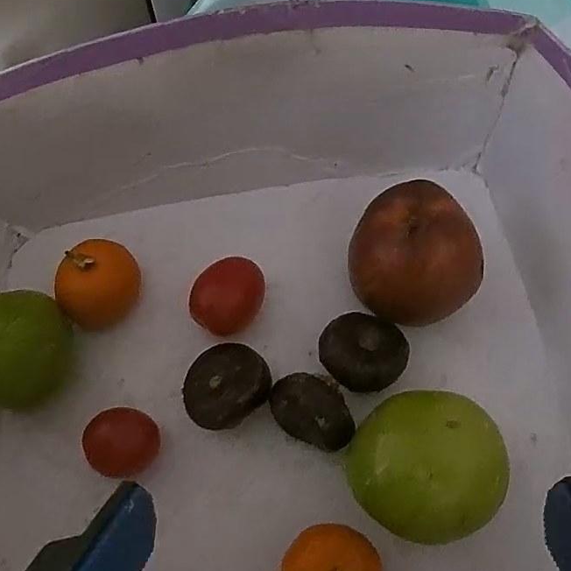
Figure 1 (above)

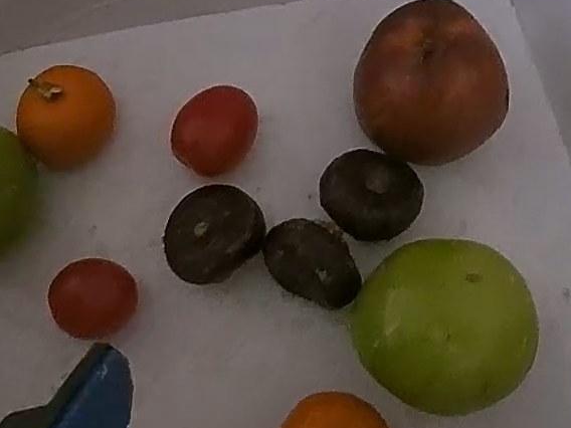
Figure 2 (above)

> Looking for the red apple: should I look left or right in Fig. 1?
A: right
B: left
A: right
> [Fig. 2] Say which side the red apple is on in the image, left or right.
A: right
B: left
A: right
